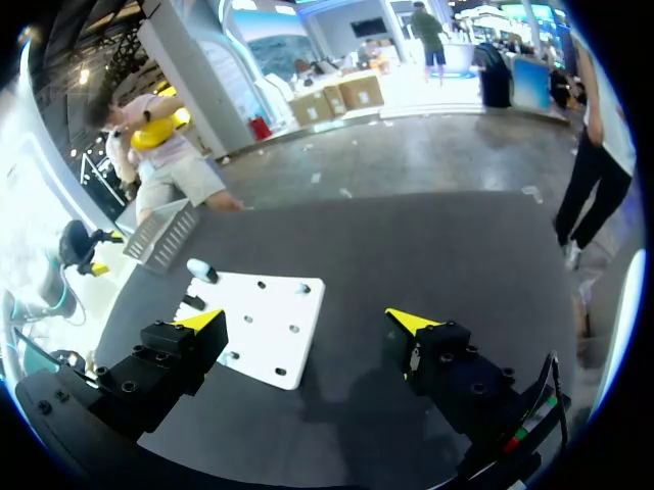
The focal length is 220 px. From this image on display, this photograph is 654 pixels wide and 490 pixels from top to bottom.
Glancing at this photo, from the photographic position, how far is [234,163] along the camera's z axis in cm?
332.6

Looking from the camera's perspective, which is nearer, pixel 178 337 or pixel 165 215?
pixel 178 337

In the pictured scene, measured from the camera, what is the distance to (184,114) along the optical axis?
296.7 centimetres

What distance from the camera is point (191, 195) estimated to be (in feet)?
3.337

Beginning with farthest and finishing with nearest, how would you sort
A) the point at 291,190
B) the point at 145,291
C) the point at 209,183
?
the point at 291,190
the point at 209,183
the point at 145,291

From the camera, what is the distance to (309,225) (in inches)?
15.79

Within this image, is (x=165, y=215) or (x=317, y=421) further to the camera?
(x=165, y=215)

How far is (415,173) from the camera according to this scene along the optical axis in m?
1.494

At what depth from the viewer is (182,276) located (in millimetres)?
451

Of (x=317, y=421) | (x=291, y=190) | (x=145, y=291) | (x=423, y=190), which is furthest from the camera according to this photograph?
(x=291, y=190)

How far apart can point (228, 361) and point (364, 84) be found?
3.163m

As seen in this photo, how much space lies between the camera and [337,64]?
109.01 inches

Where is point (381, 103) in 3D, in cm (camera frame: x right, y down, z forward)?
(93.7, -186.7, 247.8)

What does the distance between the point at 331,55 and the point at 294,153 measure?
2.074 meters

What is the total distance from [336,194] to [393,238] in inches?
56.16

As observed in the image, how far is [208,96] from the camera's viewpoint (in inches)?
103.12

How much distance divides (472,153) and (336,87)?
1.985m

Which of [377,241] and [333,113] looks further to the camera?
[333,113]

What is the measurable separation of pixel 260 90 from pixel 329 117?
1411mm

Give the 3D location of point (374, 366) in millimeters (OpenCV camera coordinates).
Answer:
(68, 144, 204)

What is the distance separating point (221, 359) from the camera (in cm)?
26.9

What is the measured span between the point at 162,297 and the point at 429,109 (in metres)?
2.951

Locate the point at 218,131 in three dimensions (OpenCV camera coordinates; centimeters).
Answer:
(-164.3, -183.8, 313.3)
